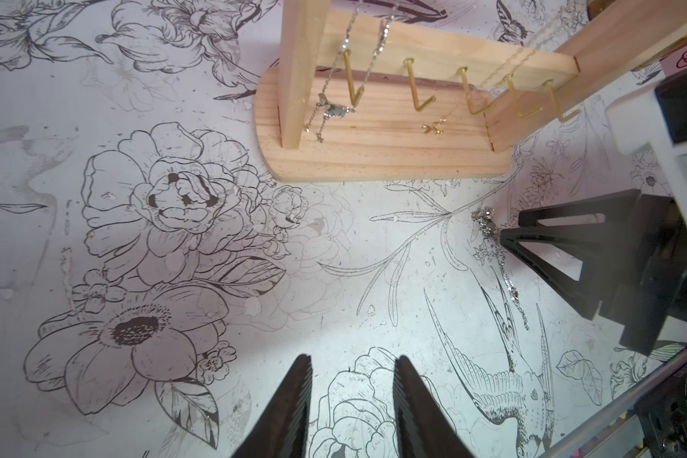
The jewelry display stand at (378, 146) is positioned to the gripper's right.
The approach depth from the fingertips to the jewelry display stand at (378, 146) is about 168 millimeters.
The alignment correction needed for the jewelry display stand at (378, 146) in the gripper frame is 21 millimeters to the right and 43 millimeters up.
